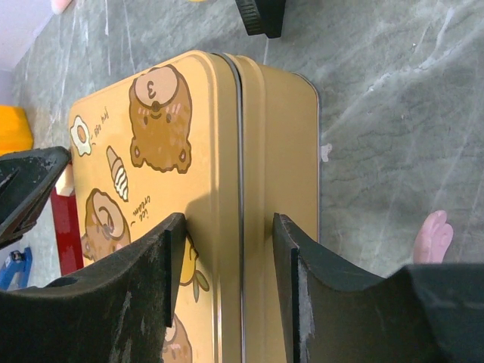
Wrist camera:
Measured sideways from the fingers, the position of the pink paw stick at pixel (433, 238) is 8 centimeters right.
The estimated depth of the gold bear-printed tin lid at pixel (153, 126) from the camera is 17 centimeters.
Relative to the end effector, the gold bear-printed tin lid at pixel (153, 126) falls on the left.
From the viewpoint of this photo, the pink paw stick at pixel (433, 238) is 13 centimeters away.
